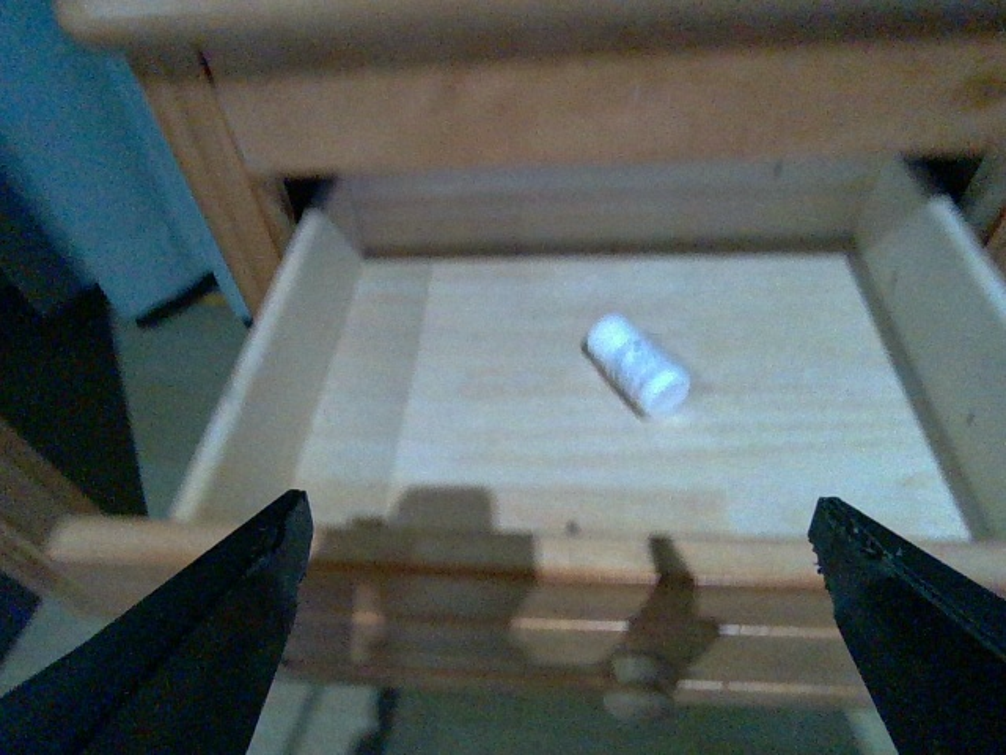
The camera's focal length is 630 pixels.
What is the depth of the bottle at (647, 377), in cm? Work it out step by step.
Physical size: about 6.8 cm
Endpoints: (594, 324), (678, 408)
Size in pixels = sqrt((678 - 594)^2 + (408 - 324)^2) = 119 px
Distance = focal length * physical size / size in pixels = 630 * 6.8 / 119 = 36.0 cm
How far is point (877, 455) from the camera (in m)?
0.315
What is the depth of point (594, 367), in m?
0.366
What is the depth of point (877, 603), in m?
0.087
